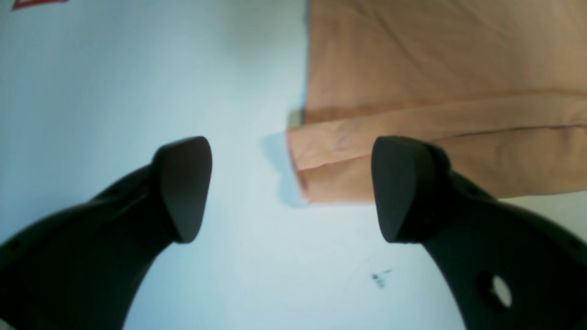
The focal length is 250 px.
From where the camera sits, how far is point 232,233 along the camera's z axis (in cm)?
21.5

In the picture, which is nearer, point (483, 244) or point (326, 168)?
point (483, 244)

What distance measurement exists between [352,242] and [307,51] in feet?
0.617

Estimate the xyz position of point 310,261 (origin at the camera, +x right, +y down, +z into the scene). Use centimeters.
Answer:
(1.0, 8.1, 21.3)

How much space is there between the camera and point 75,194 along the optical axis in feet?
0.681

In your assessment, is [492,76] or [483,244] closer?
[483,244]

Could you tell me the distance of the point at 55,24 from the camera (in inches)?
9.10

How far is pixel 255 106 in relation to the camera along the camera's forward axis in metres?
0.235

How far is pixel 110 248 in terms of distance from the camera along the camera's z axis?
6.0 centimetres

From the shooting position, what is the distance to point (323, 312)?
0.206 meters

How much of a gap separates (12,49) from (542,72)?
527 mm

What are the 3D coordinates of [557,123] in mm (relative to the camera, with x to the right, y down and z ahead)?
(266, -45, 250)

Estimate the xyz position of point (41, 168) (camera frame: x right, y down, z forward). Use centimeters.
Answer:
(-21.8, 0.1, 20.8)

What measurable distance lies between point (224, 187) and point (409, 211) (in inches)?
6.95

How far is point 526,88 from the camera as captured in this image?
25.7 cm

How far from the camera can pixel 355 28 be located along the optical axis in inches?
10.16

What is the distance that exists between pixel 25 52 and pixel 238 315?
0.305m

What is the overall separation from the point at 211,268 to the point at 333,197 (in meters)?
0.120

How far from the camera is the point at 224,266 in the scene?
0.688 feet

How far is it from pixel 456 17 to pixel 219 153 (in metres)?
0.290

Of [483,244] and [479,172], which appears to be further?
[479,172]
